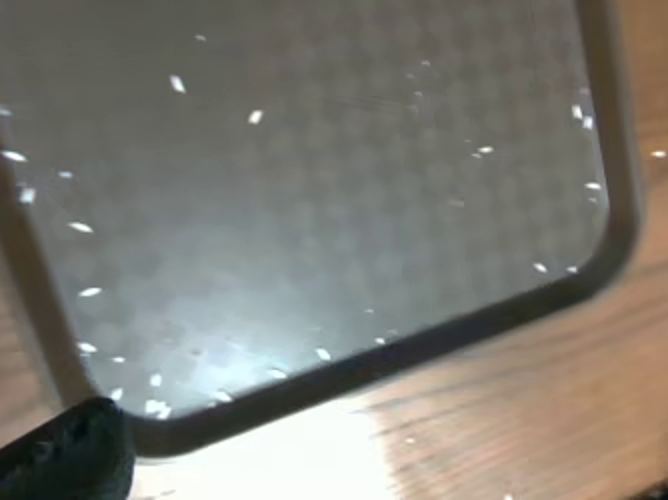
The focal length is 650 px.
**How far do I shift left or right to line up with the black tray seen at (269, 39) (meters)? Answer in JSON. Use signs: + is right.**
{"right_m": -0.060}

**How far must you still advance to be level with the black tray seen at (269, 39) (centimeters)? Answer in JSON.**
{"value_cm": 22.0}

